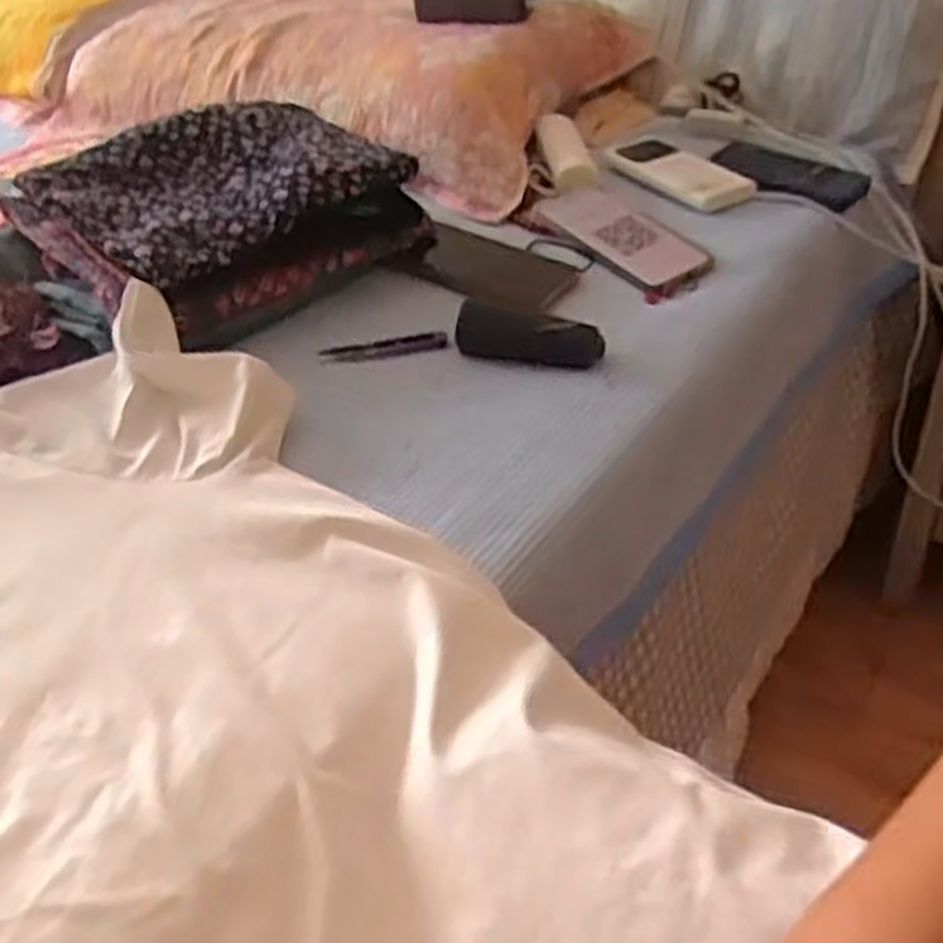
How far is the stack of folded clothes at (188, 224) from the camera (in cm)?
87.5
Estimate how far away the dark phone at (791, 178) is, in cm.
98.9
